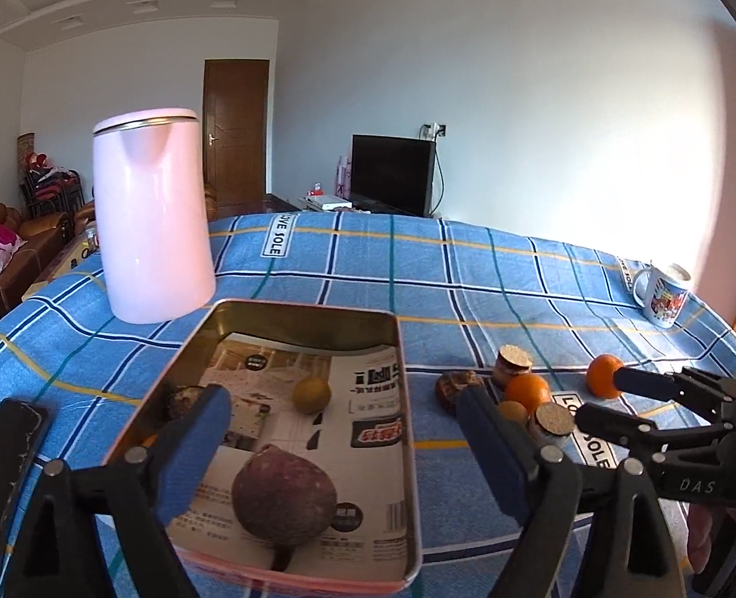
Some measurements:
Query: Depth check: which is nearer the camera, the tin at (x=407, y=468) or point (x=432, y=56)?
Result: tin at (x=407, y=468)
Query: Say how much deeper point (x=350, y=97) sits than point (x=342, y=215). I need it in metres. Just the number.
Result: 1.769
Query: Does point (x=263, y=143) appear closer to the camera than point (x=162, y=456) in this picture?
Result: No.
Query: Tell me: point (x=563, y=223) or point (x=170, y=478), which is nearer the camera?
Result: point (x=170, y=478)
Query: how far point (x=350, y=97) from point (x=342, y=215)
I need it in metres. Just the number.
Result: 2.325
